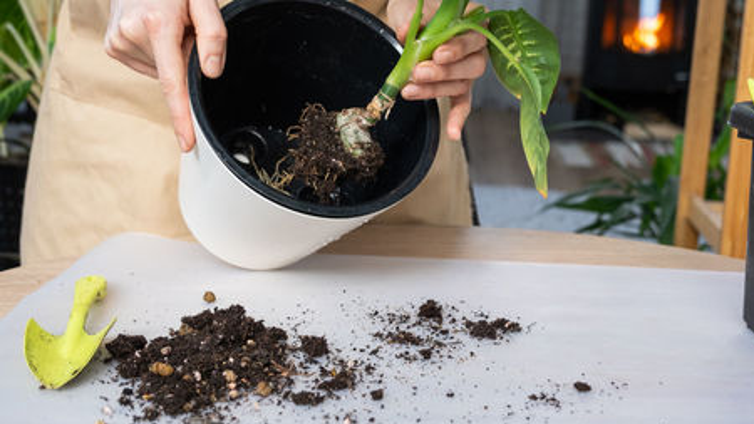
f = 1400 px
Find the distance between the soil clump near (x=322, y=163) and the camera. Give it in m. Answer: 1.075 m or so.
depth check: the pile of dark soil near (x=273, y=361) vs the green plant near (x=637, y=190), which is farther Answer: I think the green plant.
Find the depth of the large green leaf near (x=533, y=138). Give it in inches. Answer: 37.8 in or so.
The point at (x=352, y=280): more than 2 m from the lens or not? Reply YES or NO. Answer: NO.
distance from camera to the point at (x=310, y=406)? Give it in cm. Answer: That's 91.8 cm.
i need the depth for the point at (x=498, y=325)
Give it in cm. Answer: 104.4 cm.
